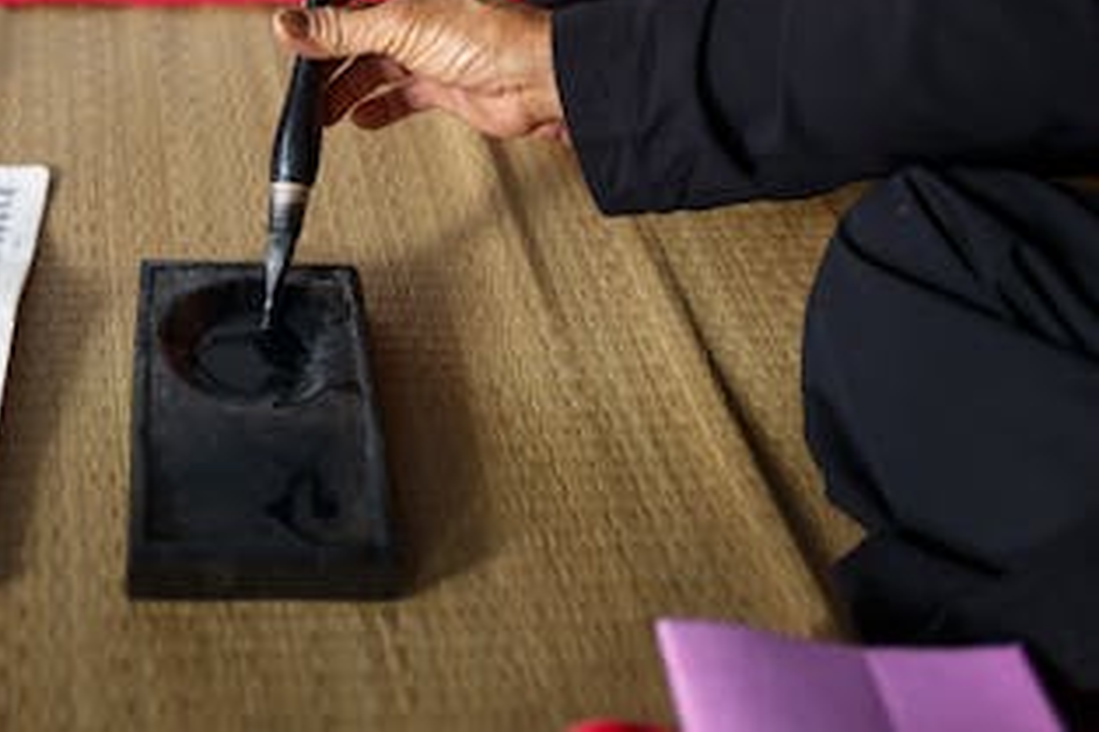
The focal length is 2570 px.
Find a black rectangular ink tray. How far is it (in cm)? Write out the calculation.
Pixel: (257, 439)
Endpoints: (229, 264), (278, 597)
Size in the image = sqrt((278 - 229)^2 + (597 - 264)^2) = 337 px
Actual size: about 14.2 cm
Distance from the camera = focal length * actual size / size in the image = 2570 * 14.2 / 337 = 108.3 cm
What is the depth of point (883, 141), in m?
1.09
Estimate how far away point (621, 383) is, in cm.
116.9
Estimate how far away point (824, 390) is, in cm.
112.1
